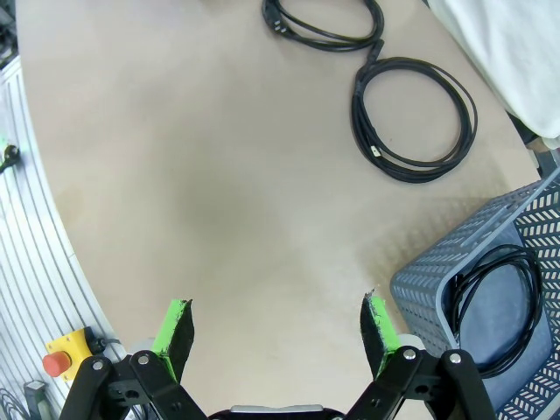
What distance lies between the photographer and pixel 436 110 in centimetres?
35.5

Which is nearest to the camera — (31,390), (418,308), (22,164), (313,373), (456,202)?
(418,308)

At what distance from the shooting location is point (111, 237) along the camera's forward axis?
0.328m

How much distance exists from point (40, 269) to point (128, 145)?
33.7 cm

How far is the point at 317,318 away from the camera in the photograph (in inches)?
12.88

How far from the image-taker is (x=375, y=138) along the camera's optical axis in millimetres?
332

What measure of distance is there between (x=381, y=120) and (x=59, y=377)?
0.682 metres

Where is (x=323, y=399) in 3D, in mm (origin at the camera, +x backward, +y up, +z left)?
(-318, -207, -49)

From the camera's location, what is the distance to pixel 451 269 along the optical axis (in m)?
0.215

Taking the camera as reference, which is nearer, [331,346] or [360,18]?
[331,346]

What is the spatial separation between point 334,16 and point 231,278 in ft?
1.185

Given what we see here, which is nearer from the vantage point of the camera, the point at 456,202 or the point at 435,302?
the point at 435,302

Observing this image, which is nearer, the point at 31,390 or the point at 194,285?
the point at 194,285

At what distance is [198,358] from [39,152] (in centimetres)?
33.8

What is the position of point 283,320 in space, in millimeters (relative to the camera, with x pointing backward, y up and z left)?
(-326, -110, -3)

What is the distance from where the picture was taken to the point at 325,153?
344mm

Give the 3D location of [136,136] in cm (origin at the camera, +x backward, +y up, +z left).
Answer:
(-33.9, 9.5, 16.9)

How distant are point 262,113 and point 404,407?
393mm

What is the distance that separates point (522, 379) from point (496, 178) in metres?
0.299

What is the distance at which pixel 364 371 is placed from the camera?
0.322 metres

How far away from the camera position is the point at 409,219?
1.116 feet

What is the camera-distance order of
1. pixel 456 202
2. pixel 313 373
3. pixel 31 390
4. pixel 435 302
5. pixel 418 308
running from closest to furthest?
pixel 435 302 → pixel 418 308 → pixel 313 373 → pixel 456 202 → pixel 31 390

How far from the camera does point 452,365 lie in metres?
0.081
